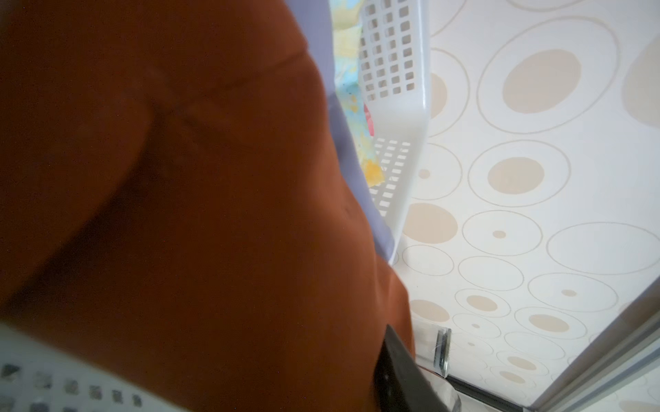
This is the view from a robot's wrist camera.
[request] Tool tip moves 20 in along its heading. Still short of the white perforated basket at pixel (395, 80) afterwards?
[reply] No
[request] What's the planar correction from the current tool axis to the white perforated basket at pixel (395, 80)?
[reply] The gripper should go 7.4 cm to the right and 8.8 cm up.
